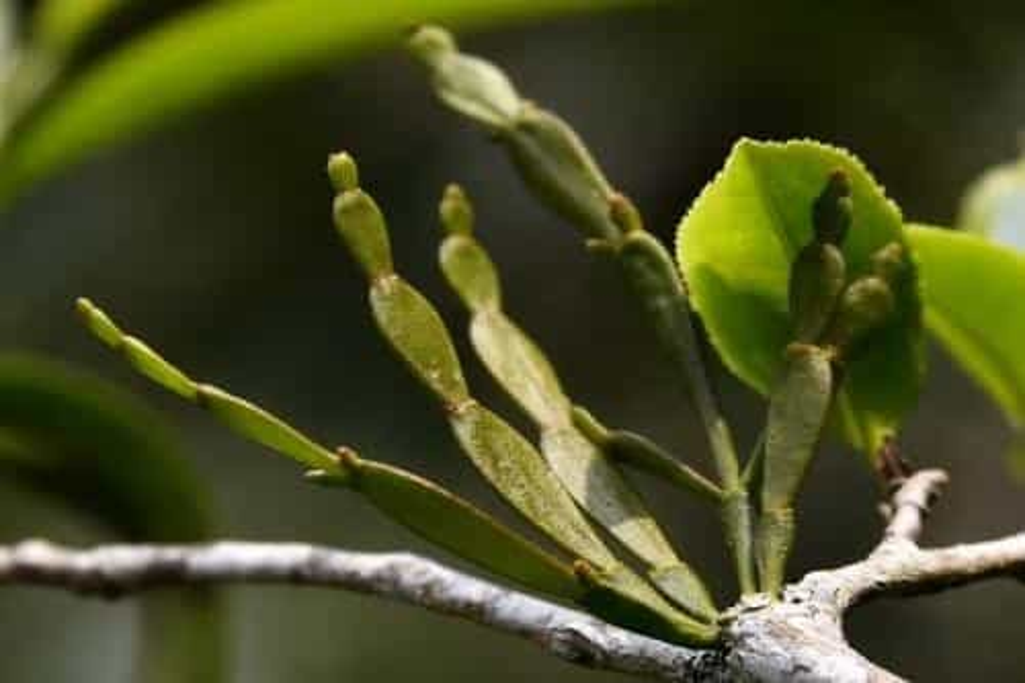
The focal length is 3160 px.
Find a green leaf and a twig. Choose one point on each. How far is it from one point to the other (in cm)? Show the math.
Green leaf: pixel (763, 259), depth ≈ 28.0 cm
Twig: pixel (913, 505), depth ≈ 27.4 cm
Offset across the image ≈ 2.5 cm
Depth offset = 28.0 − 27.4 = 0.6 cm
Total distance = √(offset across the image² + depth offset²) = √(2.5² + 0.6²) = 2.6 cm
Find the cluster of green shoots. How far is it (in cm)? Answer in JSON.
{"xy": [564, 427], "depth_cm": 26.4}
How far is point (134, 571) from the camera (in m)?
0.349
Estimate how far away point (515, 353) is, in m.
0.271
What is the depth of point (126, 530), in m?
0.382
